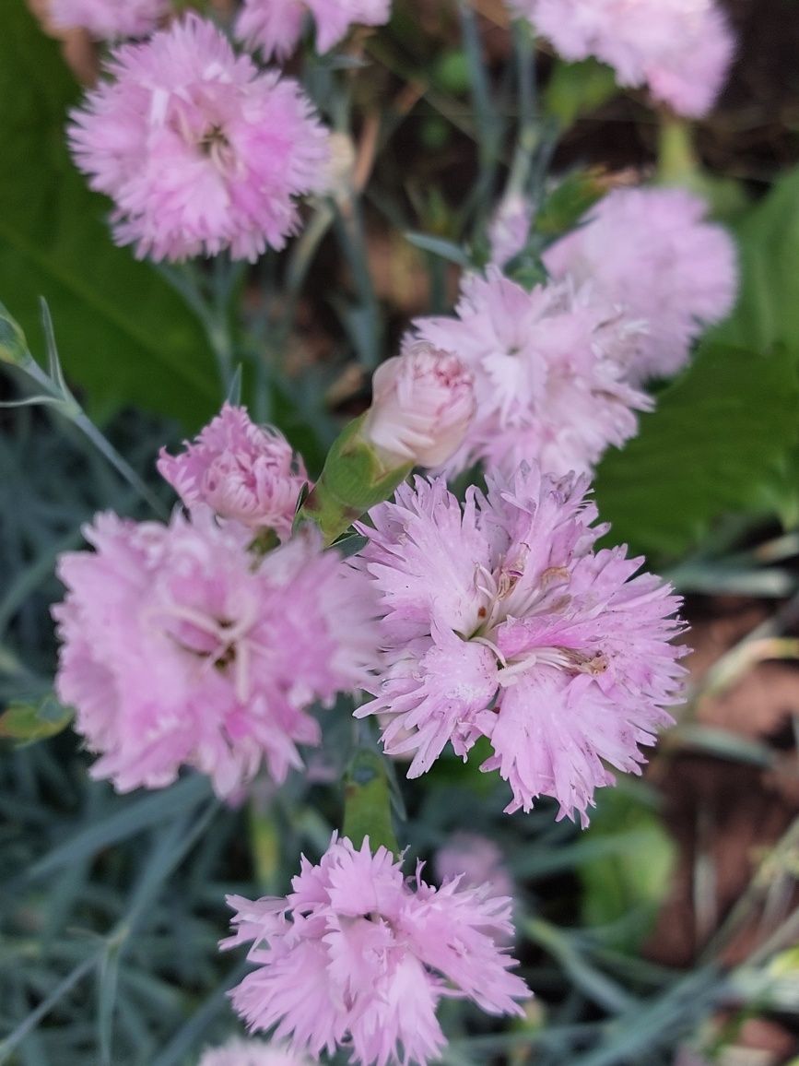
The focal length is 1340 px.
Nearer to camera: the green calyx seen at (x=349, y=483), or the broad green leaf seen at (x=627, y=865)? green calyx
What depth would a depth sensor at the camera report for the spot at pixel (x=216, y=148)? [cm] 18.7
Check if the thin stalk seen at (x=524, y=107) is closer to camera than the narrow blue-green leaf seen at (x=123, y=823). Nope.
